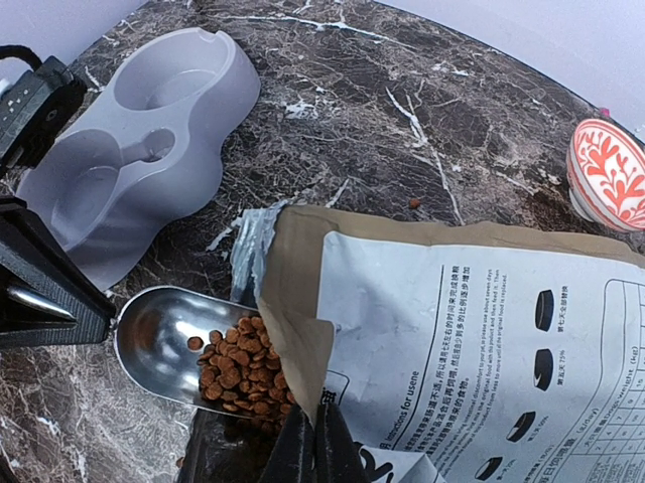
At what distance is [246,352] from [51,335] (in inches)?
3.86

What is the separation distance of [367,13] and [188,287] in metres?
0.400

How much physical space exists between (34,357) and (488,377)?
34.8 cm

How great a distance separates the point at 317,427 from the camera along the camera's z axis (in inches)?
3.16

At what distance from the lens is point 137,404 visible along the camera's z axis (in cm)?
22.0

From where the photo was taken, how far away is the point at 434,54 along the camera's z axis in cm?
34.9

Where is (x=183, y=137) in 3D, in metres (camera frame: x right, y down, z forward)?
(-0.101, -0.082, 0.248)

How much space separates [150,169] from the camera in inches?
9.35

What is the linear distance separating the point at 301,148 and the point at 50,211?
0.257m

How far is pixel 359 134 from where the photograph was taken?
0.304 metres

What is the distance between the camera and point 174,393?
0.510ft

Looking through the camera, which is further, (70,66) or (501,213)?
(70,66)

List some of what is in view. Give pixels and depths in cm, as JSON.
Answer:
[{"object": "red bowl", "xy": [610, 171], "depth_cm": 25.6}, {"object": "grey bowl", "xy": [151, 140], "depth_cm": 25.4}]

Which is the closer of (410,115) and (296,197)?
(296,197)

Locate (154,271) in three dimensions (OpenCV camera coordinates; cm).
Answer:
(-12.9, 2.3, 26.1)

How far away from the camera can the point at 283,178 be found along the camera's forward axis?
0.945 feet

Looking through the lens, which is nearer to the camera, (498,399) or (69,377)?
(498,399)

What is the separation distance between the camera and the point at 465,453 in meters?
0.121
